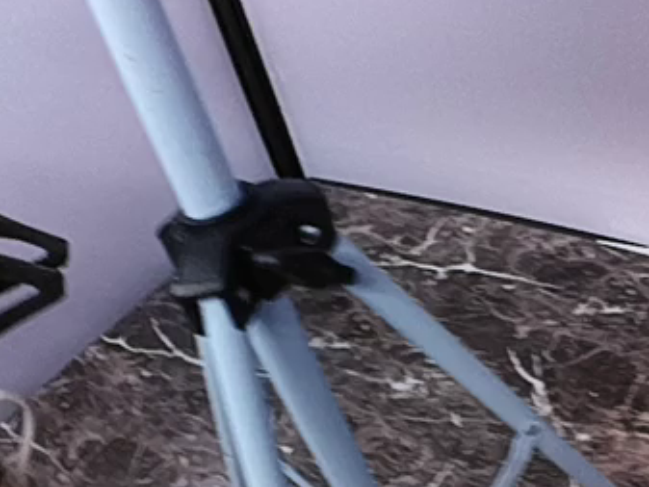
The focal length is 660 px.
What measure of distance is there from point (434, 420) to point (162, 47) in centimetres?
39.8

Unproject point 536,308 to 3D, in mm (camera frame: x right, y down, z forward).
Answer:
(189, 57, 567)

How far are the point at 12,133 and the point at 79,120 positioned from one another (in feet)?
0.286

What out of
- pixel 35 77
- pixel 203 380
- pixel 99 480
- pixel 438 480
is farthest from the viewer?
pixel 35 77

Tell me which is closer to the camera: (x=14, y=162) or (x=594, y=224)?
(x=594, y=224)

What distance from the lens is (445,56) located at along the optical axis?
674 mm

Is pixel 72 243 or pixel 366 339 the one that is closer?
pixel 366 339

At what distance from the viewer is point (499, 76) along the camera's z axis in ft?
2.097

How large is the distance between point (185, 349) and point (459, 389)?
311 millimetres

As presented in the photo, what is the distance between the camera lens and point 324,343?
62.4 cm

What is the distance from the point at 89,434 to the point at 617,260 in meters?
0.549

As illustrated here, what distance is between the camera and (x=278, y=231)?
0.667 feet

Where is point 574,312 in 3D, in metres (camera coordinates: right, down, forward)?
(0.219, 0.058, 0.548)

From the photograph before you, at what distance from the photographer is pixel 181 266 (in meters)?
0.195

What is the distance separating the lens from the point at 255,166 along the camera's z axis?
96.3 centimetres

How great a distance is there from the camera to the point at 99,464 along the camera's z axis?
583 millimetres

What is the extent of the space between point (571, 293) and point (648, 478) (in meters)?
0.213

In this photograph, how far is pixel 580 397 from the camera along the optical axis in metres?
0.469

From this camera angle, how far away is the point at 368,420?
0.523 metres

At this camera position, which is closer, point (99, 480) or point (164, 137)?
point (164, 137)

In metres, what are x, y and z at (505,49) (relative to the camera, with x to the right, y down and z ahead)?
(0.173, -0.195, 0.617)

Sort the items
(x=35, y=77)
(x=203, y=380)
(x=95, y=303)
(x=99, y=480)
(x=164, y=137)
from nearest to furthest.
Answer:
(x=164, y=137)
(x=99, y=480)
(x=203, y=380)
(x=35, y=77)
(x=95, y=303)

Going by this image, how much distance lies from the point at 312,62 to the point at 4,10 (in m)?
0.386
